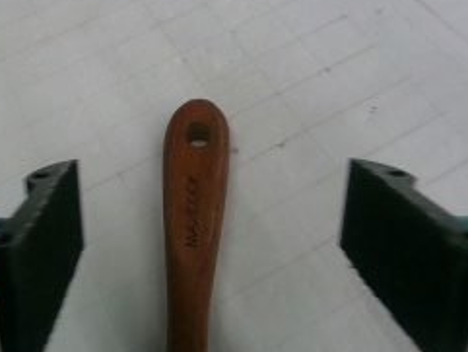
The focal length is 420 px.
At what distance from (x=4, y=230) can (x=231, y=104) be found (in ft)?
0.378

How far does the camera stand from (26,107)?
166mm

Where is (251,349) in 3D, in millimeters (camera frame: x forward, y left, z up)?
(133, -5, -54)

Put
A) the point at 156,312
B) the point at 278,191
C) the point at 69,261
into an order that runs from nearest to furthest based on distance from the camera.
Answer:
the point at 69,261 < the point at 156,312 < the point at 278,191

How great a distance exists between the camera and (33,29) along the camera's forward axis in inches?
7.23

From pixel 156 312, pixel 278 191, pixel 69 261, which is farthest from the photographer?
pixel 278 191

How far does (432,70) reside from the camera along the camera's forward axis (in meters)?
0.181

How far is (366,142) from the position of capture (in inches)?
6.53

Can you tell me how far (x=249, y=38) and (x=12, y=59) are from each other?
0.106m

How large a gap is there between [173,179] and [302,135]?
5.5 centimetres

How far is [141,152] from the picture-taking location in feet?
0.524

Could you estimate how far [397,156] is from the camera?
0.164m

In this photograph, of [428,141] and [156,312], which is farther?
[428,141]

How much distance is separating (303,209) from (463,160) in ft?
0.200

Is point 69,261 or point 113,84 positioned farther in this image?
point 113,84

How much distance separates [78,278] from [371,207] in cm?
9.7

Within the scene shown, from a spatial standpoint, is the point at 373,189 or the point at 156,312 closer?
the point at 373,189

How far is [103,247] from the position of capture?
0.143 m

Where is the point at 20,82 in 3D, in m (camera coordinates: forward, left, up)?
(0.171, 0.092, 0.041)

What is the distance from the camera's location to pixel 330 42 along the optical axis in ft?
0.610

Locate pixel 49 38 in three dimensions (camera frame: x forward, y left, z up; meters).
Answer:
(0.182, 0.084, 0.063)

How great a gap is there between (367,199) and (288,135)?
7.4 cm

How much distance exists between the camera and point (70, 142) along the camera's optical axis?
0.524 feet
